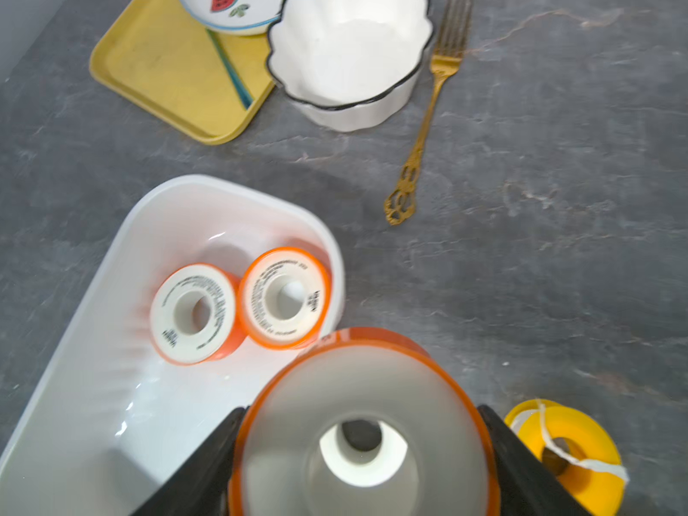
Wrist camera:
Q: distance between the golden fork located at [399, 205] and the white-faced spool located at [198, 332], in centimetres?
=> 17.9
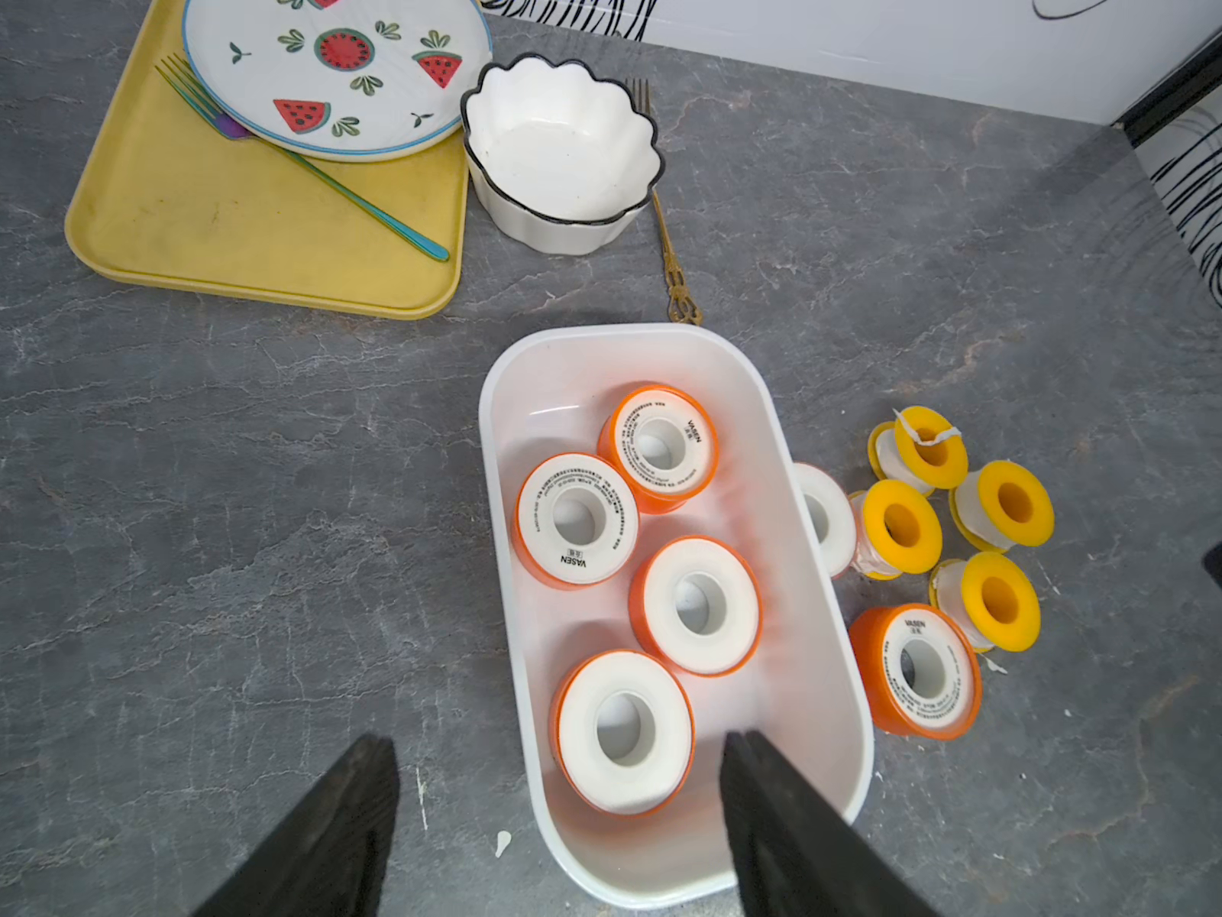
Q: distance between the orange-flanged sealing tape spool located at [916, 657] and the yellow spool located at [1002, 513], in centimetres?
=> 11.9
